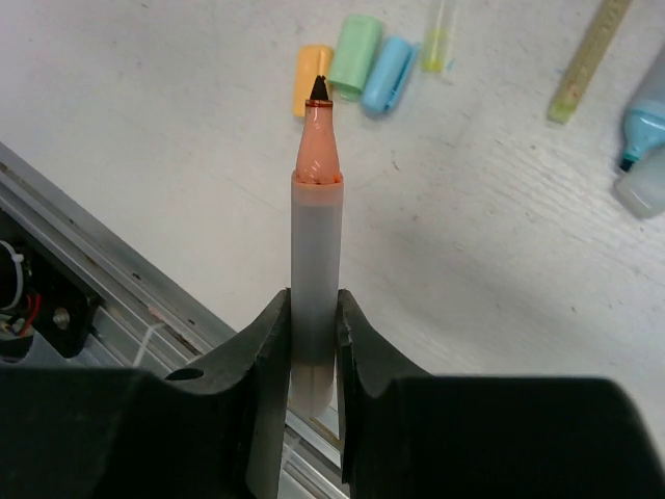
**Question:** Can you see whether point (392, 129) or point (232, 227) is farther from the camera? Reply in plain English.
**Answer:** Farther: point (232, 227)

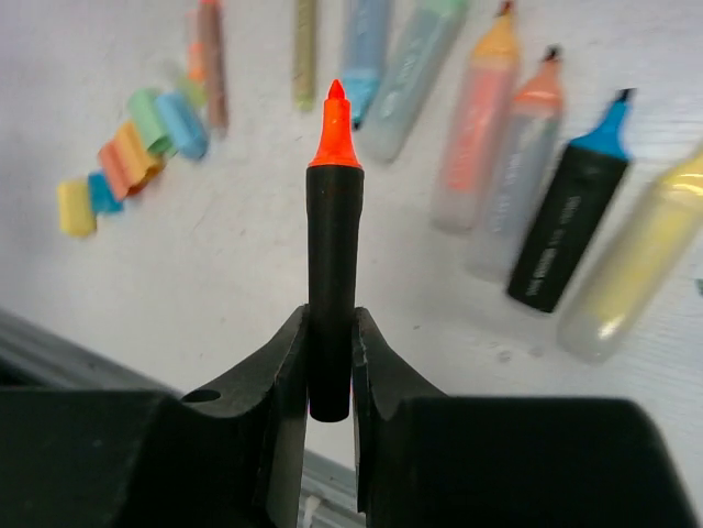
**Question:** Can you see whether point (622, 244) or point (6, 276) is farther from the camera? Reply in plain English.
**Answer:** Farther: point (6, 276)

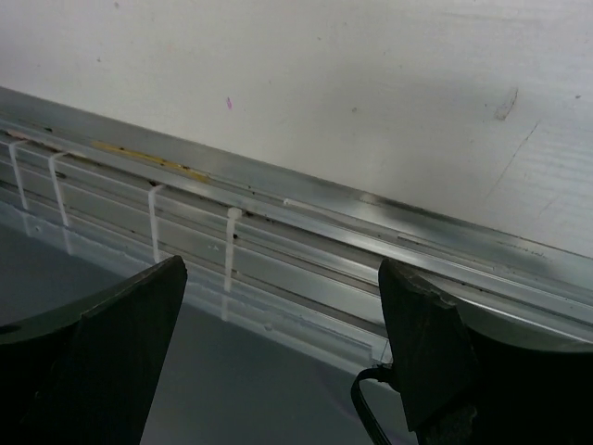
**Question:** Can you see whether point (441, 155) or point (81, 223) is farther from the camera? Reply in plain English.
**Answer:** Farther: point (81, 223)

